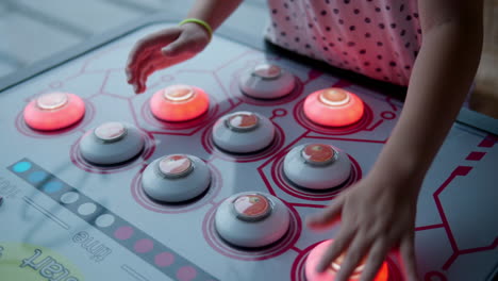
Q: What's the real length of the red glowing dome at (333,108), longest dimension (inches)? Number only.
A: 3.4
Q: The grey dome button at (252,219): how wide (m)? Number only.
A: 0.093
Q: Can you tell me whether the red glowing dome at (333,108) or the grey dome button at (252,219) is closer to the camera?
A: grey dome button
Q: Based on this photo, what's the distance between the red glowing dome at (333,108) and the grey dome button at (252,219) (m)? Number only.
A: 0.260
